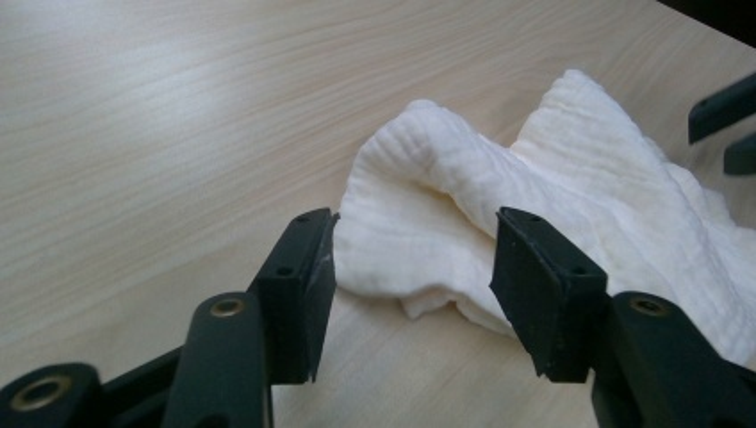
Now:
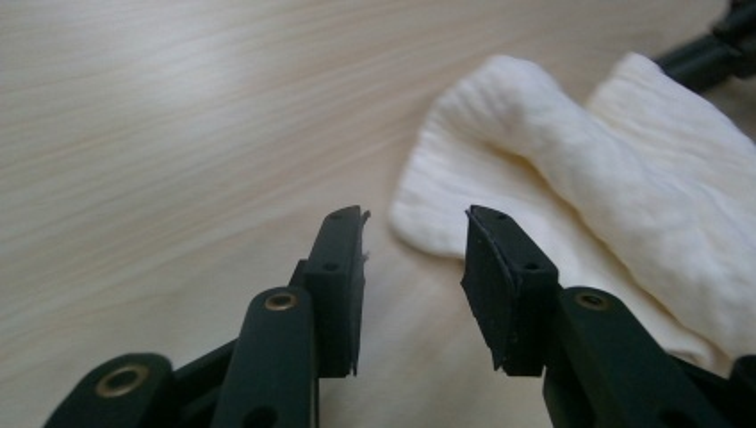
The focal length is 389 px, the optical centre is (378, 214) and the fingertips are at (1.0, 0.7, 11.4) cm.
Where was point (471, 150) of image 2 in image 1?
[399, 190]
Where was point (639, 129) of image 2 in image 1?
[562, 148]
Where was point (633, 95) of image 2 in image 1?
[557, 119]
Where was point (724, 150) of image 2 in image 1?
[630, 165]
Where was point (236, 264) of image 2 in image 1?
[175, 296]
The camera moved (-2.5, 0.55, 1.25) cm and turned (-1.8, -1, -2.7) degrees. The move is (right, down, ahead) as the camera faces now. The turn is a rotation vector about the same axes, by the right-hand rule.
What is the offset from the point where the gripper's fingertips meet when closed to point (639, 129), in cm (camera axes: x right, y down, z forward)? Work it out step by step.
Same point in image 1: (562, 148)
Lens distortion: small
Corrected for the turn = (562, 148) rotated by (1.8, 1, 2.7) degrees = (575, 144)
Parallax in x = 575 - 639 = -64 px
Pixels from centre = 575 - 378 = 197 px
Depth = (focal length * move right - pixels from centre * move ahead) / parallax = (389 * (-2.5) - 197 * 1.25) / (-64) = (-972.5 - 246.25) / (-64) = -1218.75 / (-64) = 19.0 cm
Right of the camera ≈ 12.9 cm
Down from the camera ≈ -4.2 cm
Offset = (right, down, depth) - fingertips = (12.9, -4.2, 19.0) - (1.0, 0.7, 11.4) = (11.9, -4.9, 7.6) cm
Between the fingers? no
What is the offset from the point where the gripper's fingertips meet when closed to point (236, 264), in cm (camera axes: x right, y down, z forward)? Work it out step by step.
Same point in image 1: (175, 296)
Lens distortion: small
Corrected for the turn = (175, 296) rotated by (1.8, 1, 2.7) degrees = (181, 273)
Parallax in x = 181 - 236 = -55 px
Pixels from centre = 181 - 378 = -197 px
Depth = (focal length * move right - pixels from centre * move ahead) / parallax = (389 * (-2.5) - (-197) * 1.25) / (-55) = (-972.5 - (-246.25)) / (-55) = -726.25 / (-55) = 13.2 cm
Right of the camera = (x - centre x) * depth / focal length = (236 - 378) * 13.2 / 389 = -4.8 cm
Down from the camera = (y - centre y) * depth / focal length = (264 - 214) * 13.2 / 389 = 1.7 cm
Offset = (right, down, depth) - fingertips = (-4.8, 1.7, 13.2) - (1.0, 0.7, 11.4) = (-5.8, 1.0, 1.8) cm
Between the fingers? no
